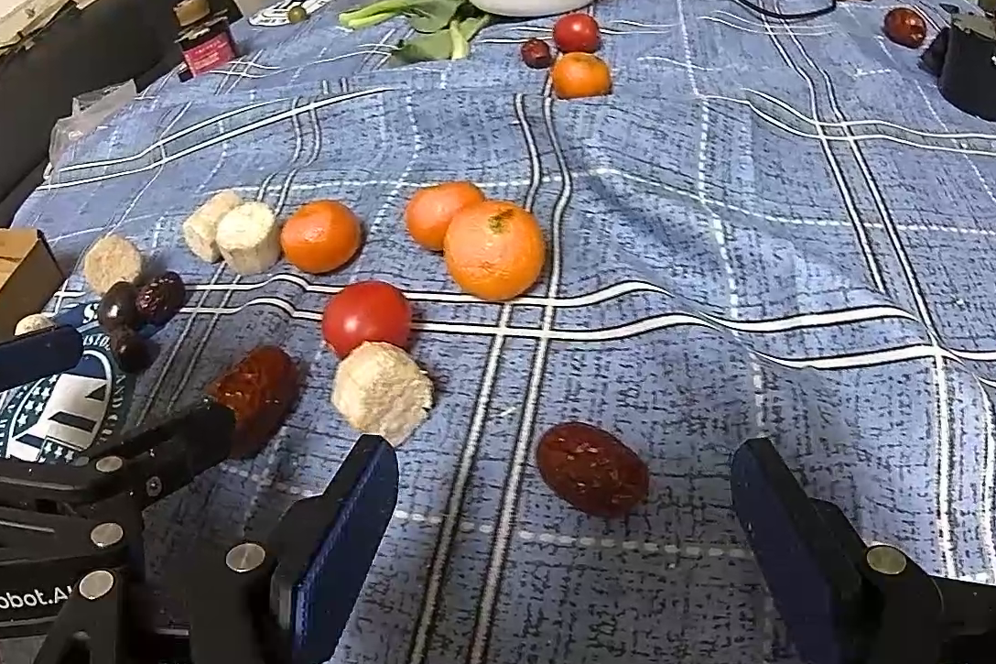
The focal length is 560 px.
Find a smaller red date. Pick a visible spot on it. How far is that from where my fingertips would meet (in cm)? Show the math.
Where the fingertips would meet: pixel (566, 449), depth ≈ 12.9 cm
Smaller red date: pixel (582, 462), depth ≈ 14.1 cm
Ahead = object depth - fingertip depth = 14.1 - 12.9 = 1.2 cm
Right of the fingertips ≈ 0.4 cm
Down from the fingertips ≈ 0.7 cm
Total distance = √(ahead² + right² + down²) = √(1.2² + 0.4² + 0.7²) = 1.4 cm
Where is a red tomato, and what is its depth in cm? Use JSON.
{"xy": [364, 312], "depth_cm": 17.7}
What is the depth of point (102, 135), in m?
0.37
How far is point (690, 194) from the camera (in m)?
0.22
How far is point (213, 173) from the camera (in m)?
0.32
